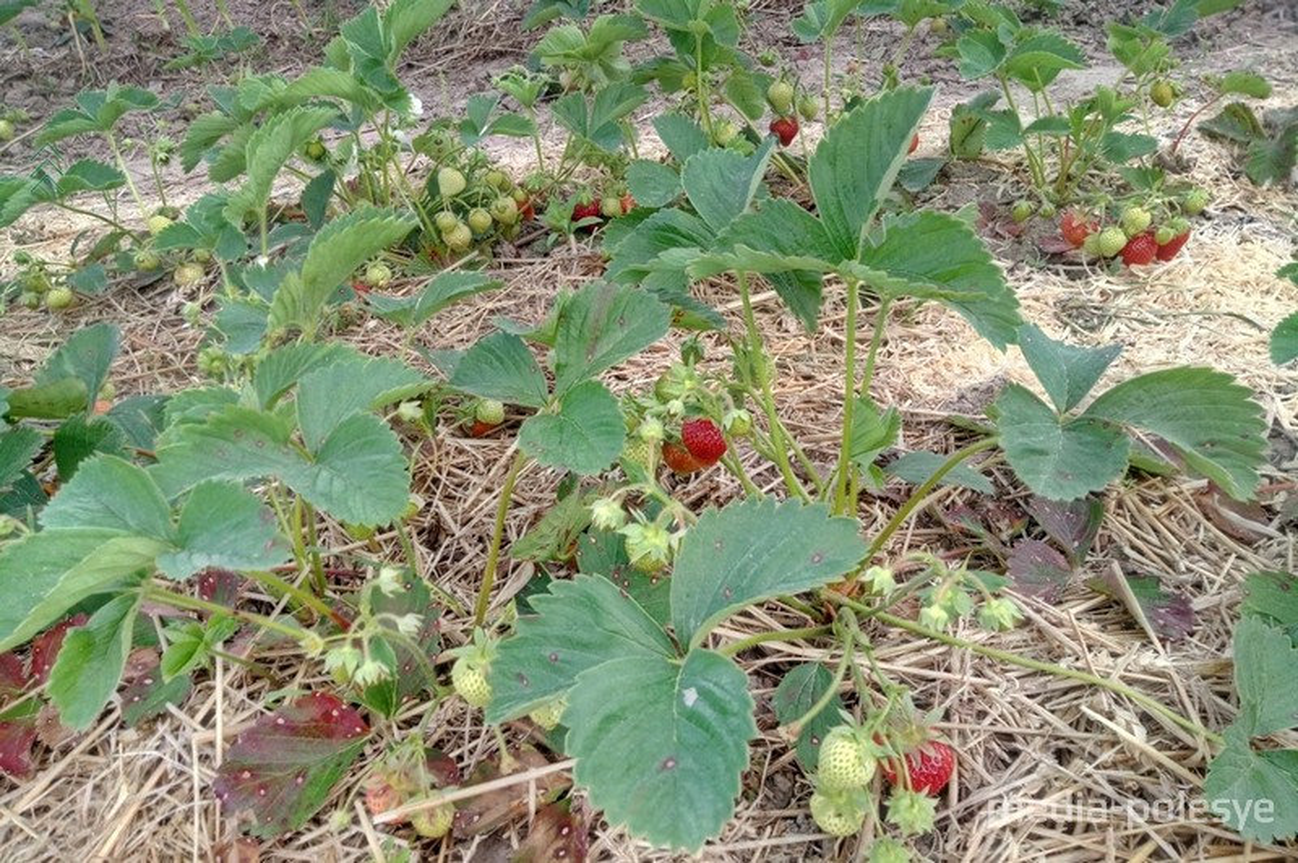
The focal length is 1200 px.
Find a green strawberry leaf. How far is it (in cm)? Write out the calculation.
Position in the image: (270, 451)
Opposite edges: (163, 445), (409, 477)
Span in pixels = √((409 − 163)² + (477 − 445)²) = 248 px
Real span ≈ 9.1 cm
Depth = focal length × real span ÷ span in pixels = 1200 × 9.1 ÷ 248 = 44.0 cm
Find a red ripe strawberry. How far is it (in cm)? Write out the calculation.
Position in the image: (924, 768)
Opposite edges: (885, 777), (954, 761)
Span in pixels = √((954 − 885)² + (777 − 761)²) = 71 px
Real span ≈ 2.7 cm
Depth = focal length × real span ÷ span in pixels = 1200 × 2.7 ÷ 71 = 45.6 cm
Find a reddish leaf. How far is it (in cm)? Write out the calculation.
Position in the image: (289, 763)
Opposite edges: (227, 813), (351, 708)
Span in pixels = √((351 − 227)² + (813 − 708)²) = 162 px
Real span ≈ 6.6 cm
Depth = focal length × real span ÷ span in pixels = 1200 × 6.6 ÷ 162 = 48.9 cm
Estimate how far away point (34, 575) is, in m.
0.413
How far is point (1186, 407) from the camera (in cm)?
47.9
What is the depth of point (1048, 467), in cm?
46.7
